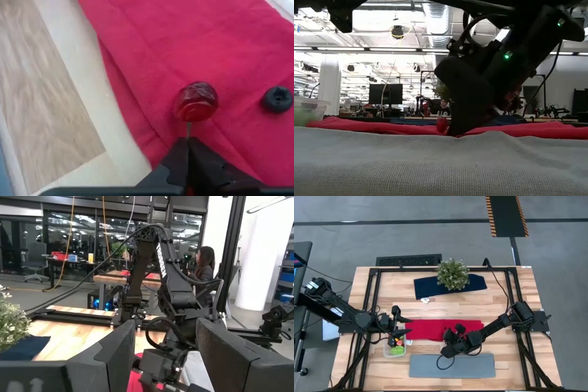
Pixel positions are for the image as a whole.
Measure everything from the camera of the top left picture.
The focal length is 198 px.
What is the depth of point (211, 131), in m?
0.110
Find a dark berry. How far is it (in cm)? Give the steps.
Location: (278, 98)
Edge pixels: (271, 111), (285, 87)
Size in pixels = √((285 - 271)² + (111 - 87)²) = 28 px
Real size ≈ 1.6 cm
Distance = focal length · real size / size in pixels = 198 · 1.6 / 28 = 11.3 cm
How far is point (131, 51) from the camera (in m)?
0.132
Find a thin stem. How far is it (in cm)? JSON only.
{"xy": [188, 127], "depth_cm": 10.9}
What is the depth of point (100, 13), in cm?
14.5
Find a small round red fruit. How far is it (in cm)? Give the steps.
Location: (196, 101)
Edge pixels: (175, 104), (217, 99)
Size in pixels = √((217 - 175)² + (104 - 99)²) = 42 px
Real size ≈ 2.2 cm
Distance = focal length · real size / size in pixels = 198 · 2.2 / 42 = 10.4 cm
